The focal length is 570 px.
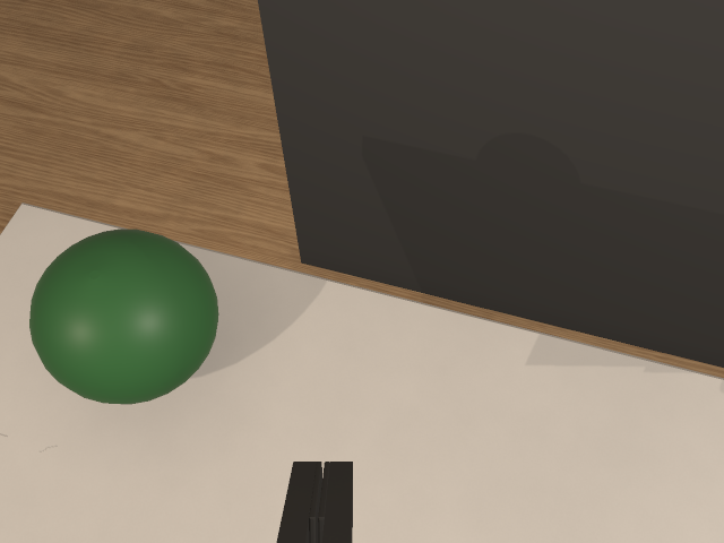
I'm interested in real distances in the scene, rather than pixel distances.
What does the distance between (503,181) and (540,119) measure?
11.6cm

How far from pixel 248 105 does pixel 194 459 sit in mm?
1128

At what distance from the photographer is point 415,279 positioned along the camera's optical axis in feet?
3.324

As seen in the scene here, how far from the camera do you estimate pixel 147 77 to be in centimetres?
130.7

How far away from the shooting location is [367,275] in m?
1.048

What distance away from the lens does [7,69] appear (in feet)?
4.309

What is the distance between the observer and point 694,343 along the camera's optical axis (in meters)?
0.943

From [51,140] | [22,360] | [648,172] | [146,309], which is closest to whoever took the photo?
[146,309]

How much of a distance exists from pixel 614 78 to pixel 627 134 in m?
0.077

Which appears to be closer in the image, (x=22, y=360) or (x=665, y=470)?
(x=665, y=470)

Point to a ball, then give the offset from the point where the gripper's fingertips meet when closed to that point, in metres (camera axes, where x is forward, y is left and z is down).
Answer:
[123, 317], offset (0.049, 0.077, -0.045)

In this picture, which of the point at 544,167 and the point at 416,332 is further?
the point at 544,167

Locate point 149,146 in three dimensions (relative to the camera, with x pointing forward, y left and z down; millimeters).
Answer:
(1209, 452, -266)

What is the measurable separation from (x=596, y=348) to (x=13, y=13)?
5.388 feet

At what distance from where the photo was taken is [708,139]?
588 millimetres

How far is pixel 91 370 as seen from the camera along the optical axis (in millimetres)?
211

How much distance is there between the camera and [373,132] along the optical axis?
0.715 meters

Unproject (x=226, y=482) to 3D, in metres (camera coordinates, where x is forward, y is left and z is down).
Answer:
(0.247, 0.059, 0.092)
